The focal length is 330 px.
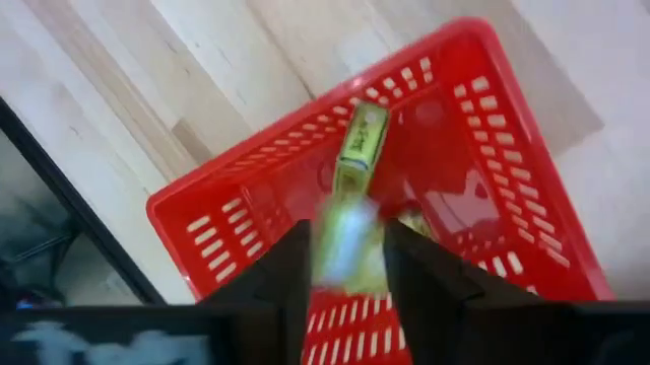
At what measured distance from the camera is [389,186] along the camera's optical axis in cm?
17.7

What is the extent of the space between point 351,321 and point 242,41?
0.166 meters

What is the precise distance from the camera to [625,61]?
0.468 ft

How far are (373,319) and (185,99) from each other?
0.166 m

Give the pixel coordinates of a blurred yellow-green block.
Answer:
(345,243)

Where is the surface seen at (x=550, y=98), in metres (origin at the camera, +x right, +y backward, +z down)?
(0.107, -0.152, -0.039)

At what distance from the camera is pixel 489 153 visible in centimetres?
15.0

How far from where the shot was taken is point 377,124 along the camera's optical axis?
0.122 metres

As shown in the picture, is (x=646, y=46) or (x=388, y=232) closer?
(x=388, y=232)

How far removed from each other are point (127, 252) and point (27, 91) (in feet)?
0.429

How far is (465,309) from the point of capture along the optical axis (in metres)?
0.057

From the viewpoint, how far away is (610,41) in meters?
0.142

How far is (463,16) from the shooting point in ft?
0.503

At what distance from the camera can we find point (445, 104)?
0.159m

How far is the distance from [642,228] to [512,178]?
8.8cm

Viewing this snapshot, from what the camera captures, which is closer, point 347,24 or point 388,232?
point 388,232

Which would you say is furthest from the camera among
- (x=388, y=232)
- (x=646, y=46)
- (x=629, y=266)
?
(x=629, y=266)

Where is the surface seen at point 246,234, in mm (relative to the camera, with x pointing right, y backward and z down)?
(-44, -192, 31)
